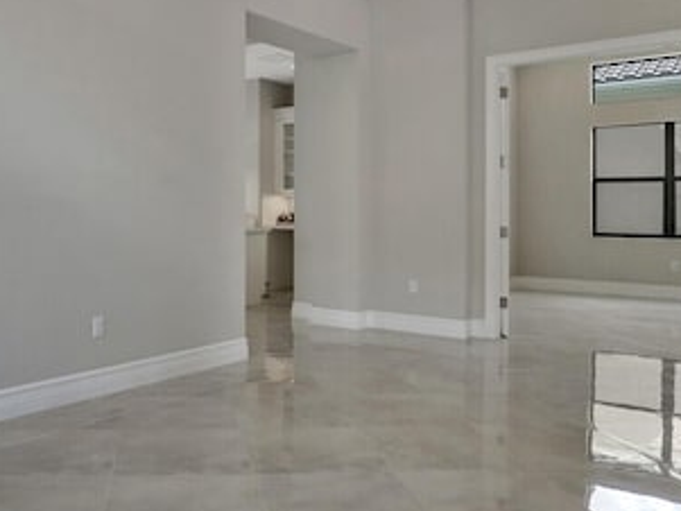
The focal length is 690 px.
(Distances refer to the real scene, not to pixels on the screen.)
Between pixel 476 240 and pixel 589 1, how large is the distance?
214 centimetres

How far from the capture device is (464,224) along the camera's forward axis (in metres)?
6.34

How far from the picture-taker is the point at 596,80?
32.9ft

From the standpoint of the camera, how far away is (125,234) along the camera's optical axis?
13.4ft

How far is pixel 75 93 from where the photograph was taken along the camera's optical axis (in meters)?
3.70

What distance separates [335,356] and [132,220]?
2.03 m

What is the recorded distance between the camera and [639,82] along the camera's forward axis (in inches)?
385

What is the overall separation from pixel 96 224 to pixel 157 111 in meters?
0.88

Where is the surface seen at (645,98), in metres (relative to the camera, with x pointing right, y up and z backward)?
(3.83, 2.07, -9.75)

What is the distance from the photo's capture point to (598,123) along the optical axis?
1003cm

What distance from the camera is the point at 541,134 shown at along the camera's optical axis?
10.4 metres

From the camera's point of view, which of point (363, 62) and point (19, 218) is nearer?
point (19, 218)

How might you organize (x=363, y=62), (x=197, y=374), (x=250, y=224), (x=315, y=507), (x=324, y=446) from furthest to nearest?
(x=250, y=224) → (x=363, y=62) → (x=197, y=374) → (x=324, y=446) → (x=315, y=507)

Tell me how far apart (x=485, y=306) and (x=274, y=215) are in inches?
148

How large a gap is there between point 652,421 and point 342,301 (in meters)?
3.09

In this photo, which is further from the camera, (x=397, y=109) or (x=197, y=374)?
(x=397, y=109)

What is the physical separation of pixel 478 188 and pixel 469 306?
3.40 feet

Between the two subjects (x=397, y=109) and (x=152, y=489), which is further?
(x=397, y=109)

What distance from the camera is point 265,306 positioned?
7.89 m

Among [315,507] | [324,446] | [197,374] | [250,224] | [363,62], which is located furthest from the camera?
[250,224]

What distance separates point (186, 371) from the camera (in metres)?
4.59

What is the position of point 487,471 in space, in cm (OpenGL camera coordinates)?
(60, -92, -321)

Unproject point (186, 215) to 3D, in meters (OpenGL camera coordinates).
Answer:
(-1.05, 0.27, -4.54)
